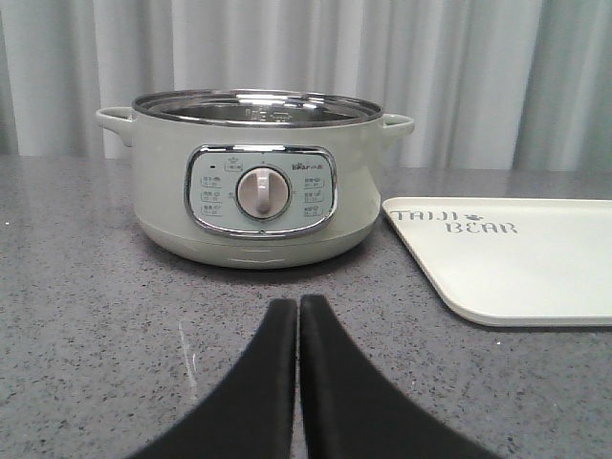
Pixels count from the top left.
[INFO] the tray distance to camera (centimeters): 44.9
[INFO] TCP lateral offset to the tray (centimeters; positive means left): -20.7
